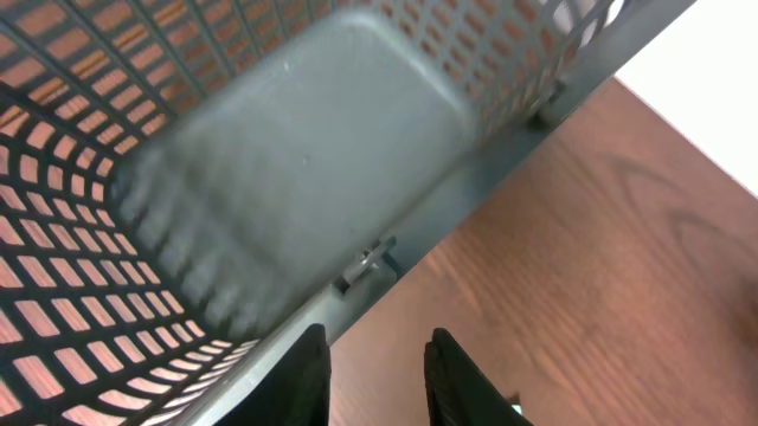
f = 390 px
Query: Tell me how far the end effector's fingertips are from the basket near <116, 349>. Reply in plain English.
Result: Straight-line range from the fingertips to the basket near <116, 349>: 23.0 centimetres.
